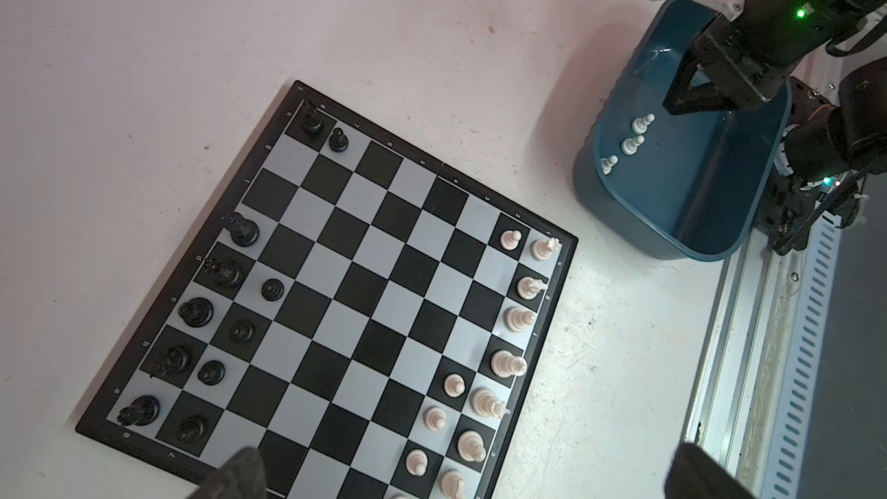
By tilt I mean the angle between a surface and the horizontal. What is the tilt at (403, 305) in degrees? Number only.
1

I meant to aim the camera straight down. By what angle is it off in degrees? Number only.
15

